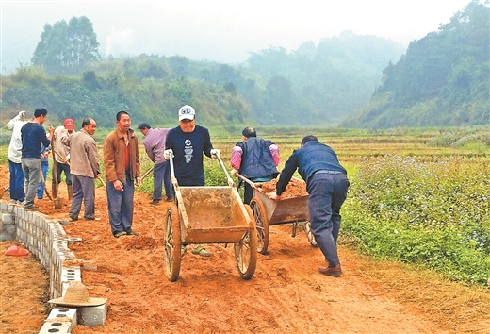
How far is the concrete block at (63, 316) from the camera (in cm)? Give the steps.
Endpoints: (47, 316), (76, 322)
Actual span ≈ 22.9 cm
Span in the image = √((76 - 47)² + (322 - 316)²) = 30 px
Focal length ≈ 540 px
Distance = focal length × actual span / span in the image = 540 × 22.9 / 30 = 412.2 cm
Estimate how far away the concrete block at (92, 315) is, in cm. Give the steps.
Endpoints: (77, 315), (106, 315)
Actual span ≈ 23.4 cm
Span in the image = 106 - 77 = 29 px
Distance = focal length × actual span / span in the image = 540 × 23.4 / 29 = 435.7 cm
